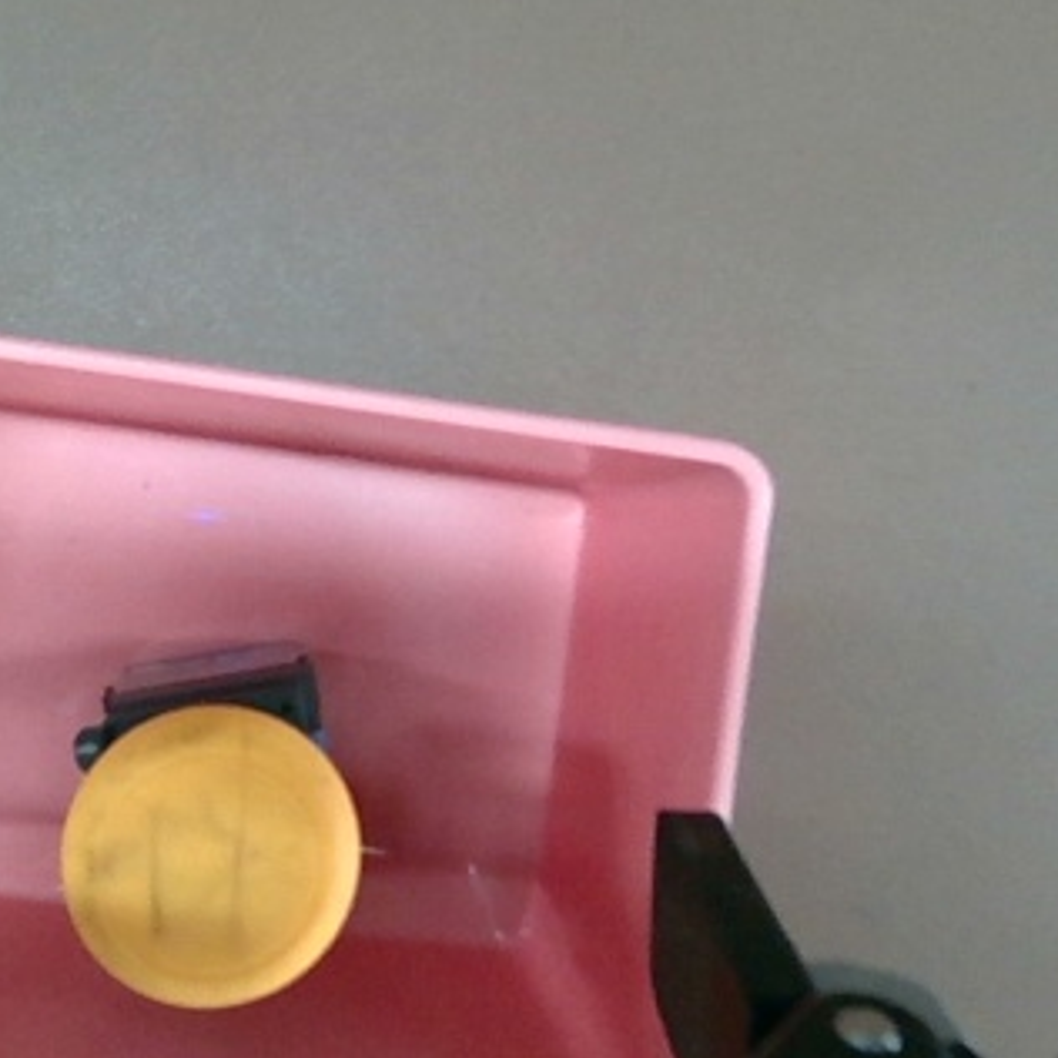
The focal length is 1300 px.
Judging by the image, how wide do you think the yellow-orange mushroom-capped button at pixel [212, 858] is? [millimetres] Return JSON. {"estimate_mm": 39}
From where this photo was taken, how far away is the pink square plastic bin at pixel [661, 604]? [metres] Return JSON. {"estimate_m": 0.216}
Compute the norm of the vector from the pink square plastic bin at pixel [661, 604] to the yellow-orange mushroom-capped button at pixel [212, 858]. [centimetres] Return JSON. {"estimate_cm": 8.8}
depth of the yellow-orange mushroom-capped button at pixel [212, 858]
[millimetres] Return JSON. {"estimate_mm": 167}
